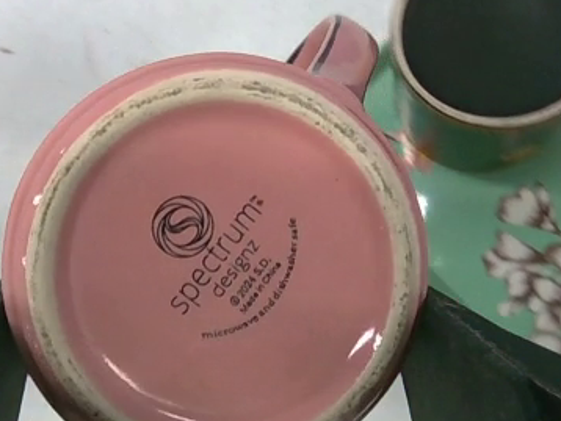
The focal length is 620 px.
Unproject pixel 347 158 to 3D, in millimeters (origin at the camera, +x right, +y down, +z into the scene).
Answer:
(12, -10, 117)

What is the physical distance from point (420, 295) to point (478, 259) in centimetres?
28.7

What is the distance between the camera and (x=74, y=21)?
1.545 feet

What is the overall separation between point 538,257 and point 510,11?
15.9 centimetres

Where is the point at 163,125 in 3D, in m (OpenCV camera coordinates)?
(-0.022, -0.016, 0.112)

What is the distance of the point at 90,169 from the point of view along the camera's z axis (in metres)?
0.109

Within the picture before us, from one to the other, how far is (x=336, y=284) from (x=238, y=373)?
2.5cm

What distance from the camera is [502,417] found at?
0.093 meters

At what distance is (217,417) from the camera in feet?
0.380

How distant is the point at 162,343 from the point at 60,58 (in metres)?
0.412

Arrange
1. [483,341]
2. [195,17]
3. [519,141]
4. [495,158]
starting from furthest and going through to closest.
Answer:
[195,17], [495,158], [519,141], [483,341]

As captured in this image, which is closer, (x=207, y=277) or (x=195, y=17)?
(x=207, y=277)

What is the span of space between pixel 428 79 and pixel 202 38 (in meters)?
0.205

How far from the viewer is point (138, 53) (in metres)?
0.457

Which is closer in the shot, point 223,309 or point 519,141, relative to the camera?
point 223,309

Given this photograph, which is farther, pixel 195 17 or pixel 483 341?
pixel 195 17

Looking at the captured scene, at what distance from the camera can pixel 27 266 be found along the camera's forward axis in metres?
0.107

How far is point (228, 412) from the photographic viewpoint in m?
0.116

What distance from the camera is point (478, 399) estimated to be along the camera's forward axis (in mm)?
101

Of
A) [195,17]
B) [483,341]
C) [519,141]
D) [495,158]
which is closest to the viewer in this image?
[483,341]

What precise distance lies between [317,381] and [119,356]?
38 mm

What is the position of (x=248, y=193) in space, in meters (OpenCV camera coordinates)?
(-0.006, -0.003, 0.116)

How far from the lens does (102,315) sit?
0.367 feet
